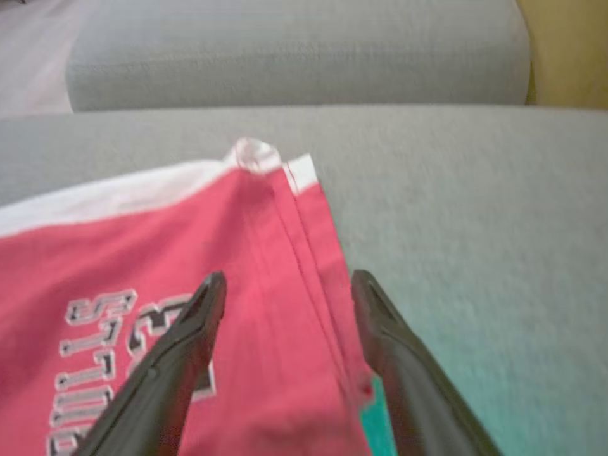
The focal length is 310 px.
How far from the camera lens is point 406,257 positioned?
0.136 metres

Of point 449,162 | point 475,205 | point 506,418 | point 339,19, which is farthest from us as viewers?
point 339,19

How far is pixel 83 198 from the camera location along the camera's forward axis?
18.7 cm

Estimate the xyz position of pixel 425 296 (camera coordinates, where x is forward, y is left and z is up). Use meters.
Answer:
(0.124, -0.047, -0.027)

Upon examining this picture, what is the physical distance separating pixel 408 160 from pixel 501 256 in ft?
0.225

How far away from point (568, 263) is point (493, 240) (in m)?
0.028

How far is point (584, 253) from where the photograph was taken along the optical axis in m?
0.129

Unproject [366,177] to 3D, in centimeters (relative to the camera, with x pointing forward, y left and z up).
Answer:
(16.9, -3.2, 2.6)

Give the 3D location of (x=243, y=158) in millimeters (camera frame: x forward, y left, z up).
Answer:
(189, 36, 41)

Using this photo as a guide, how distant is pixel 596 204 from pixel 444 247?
0.235 ft

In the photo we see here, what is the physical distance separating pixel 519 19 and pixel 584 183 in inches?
10.21

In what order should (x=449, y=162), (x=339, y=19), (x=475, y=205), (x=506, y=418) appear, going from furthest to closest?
(x=339, y=19) → (x=449, y=162) → (x=475, y=205) → (x=506, y=418)

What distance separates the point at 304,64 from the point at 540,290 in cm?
30.3

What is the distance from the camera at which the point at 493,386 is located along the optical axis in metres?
0.103

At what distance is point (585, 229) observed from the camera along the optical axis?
0.443 feet

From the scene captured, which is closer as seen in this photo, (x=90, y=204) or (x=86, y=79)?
(x=90, y=204)

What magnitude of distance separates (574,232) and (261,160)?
15.5 cm

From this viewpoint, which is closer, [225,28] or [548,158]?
[548,158]

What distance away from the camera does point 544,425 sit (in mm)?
95

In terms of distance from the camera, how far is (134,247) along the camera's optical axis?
0.526ft

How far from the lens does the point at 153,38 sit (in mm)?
375

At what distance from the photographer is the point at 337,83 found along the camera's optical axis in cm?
34.0

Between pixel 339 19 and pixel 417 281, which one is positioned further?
pixel 339 19
